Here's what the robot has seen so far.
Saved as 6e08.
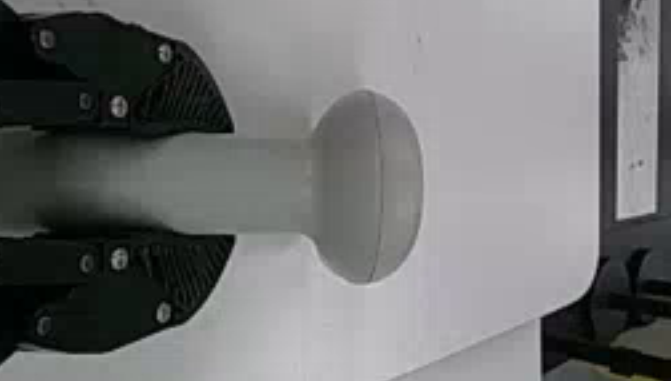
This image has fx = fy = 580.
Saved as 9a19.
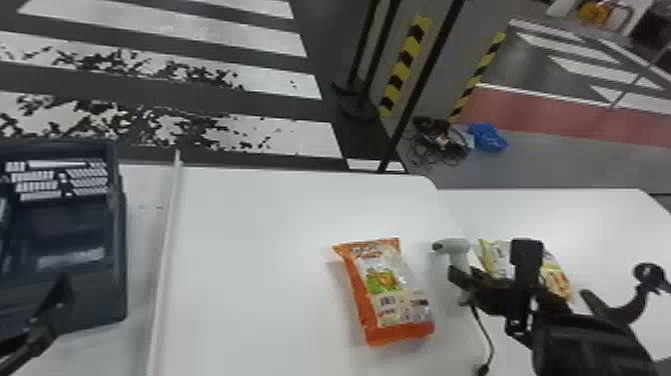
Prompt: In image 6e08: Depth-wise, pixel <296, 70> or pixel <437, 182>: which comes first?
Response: pixel <296, 70>

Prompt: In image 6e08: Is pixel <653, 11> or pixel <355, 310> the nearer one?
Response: pixel <355, 310>

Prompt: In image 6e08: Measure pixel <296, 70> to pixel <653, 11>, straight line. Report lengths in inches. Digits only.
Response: 98.4

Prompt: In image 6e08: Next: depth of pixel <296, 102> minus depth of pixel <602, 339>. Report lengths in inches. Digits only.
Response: -68.5

